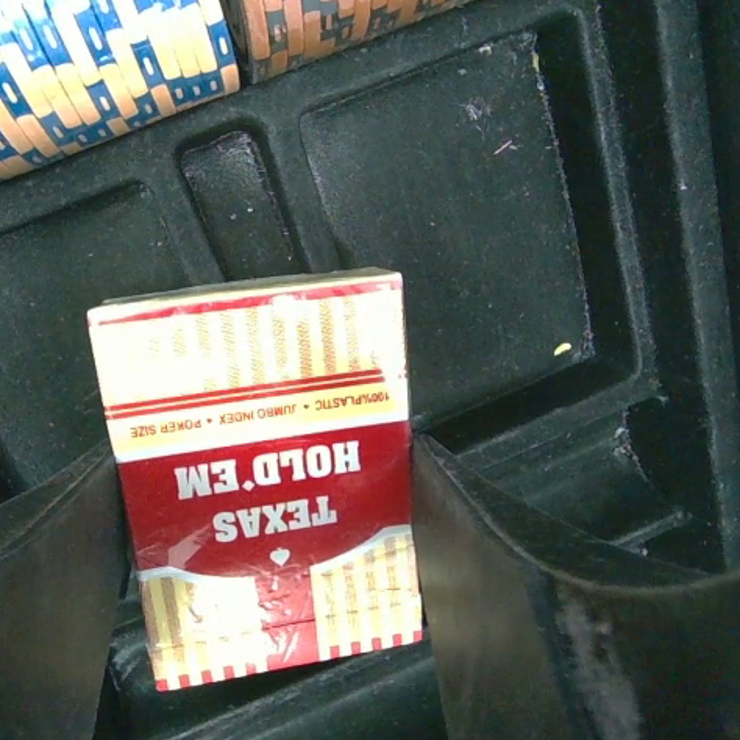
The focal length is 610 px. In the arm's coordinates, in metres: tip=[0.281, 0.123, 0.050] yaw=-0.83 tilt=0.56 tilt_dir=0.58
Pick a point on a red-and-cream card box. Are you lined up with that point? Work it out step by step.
Red-and-cream card box: at (256, 475)
Spot straight below the gripper: (275, 450)
Gap right in the image ≈ -0.006 m
Gap up in the image ≈ 0.003 m
Image right, in the arm's axes = (cos(yaw), sin(yaw)) = (cos(-0.83), sin(-0.83)) = (0.675, -0.738)
Image up, in the arm's axes = (-sin(yaw), cos(yaw)) = (0.738, 0.675)
Move = gap right × image right + gap up × image up = -0.006 × (0.675, -0.738) + 0.003 × (0.738, 0.675) = (-0.002, 0.006) m
Goal = tip + move = (0.281, 0.123) + (-0.002, 0.006) = (0.279, 0.129) m
Distance to move = √((-0.002)² + 0.006²) = 0.006 m
Lined up (within 0.02 m)? 0.006 < 0.02, so yes
